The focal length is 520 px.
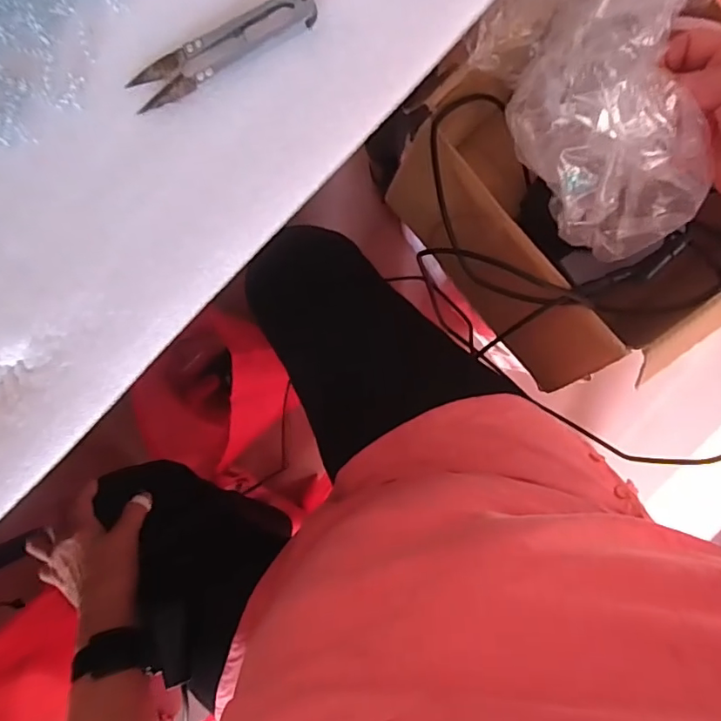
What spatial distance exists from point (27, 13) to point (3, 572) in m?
1.045

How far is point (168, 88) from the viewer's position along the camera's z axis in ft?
0.929

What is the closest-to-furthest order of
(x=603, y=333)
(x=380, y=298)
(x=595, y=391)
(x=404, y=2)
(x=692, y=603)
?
(x=692, y=603) < (x=404, y=2) < (x=603, y=333) < (x=380, y=298) < (x=595, y=391)

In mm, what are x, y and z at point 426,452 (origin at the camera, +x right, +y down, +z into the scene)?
(57, 81, 435)

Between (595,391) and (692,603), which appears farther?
(595,391)

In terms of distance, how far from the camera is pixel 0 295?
29.4cm

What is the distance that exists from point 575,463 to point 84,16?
444 mm

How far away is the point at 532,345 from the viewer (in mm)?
489

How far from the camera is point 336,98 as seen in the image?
0.907 feet

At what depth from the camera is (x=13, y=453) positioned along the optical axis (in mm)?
296

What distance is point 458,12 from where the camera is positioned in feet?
0.880

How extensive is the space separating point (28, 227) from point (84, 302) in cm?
5.0

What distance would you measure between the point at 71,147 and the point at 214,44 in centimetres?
9.2

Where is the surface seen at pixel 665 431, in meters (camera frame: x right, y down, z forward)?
(0.568, 0.137, 0.943)

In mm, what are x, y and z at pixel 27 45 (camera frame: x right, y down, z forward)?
(-173, -162, 288)

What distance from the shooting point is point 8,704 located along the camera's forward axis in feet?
1.885

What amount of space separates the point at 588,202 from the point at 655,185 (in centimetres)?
4.1

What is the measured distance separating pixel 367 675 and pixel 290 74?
30.1 centimetres

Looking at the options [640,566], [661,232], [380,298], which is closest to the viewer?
[640,566]

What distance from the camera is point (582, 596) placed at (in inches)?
8.49

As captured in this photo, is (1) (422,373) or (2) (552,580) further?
(1) (422,373)

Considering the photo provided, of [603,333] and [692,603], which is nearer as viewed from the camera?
[692,603]

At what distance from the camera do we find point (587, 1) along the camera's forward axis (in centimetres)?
36.3
